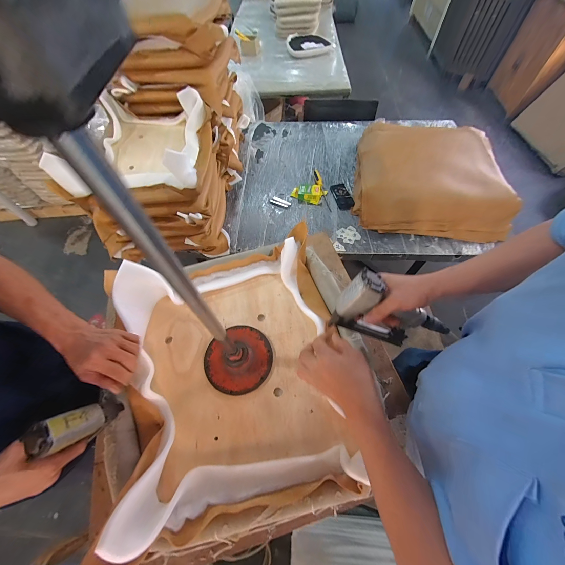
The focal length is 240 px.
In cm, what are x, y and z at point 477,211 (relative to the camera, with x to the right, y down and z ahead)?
(82.7, -30.3, 103.2)

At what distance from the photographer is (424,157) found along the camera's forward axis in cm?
109.9

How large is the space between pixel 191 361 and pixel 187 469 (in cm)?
19.0

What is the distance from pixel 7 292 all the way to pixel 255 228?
0.88 metres

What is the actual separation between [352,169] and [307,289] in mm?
1030

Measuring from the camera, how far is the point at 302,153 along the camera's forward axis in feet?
4.76

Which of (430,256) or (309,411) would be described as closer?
(309,411)

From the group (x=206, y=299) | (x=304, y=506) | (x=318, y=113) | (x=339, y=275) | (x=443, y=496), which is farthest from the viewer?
(x=318, y=113)

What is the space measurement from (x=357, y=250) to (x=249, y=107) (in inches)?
68.39

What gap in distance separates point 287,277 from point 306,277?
0.173 feet

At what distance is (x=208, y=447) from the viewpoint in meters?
0.46

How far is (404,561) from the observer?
0.827 ft

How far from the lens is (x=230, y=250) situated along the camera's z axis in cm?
110.3

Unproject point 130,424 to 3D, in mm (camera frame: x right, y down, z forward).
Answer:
(-295, 275, 471)

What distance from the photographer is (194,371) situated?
0.52 metres

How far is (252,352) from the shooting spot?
0.53 meters

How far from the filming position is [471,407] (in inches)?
9.65

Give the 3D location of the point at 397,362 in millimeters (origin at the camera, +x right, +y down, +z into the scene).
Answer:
(324, 226, 685)

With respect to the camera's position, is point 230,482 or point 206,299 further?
point 206,299

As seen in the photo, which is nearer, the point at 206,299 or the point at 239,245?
the point at 206,299

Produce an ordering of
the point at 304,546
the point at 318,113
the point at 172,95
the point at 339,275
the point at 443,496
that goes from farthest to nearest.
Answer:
1. the point at 318,113
2. the point at 172,95
3. the point at 304,546
4. the point at 339,275
5. the point at 443,496

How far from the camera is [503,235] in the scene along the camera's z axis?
104.2 cm

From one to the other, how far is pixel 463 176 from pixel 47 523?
2.53 meters
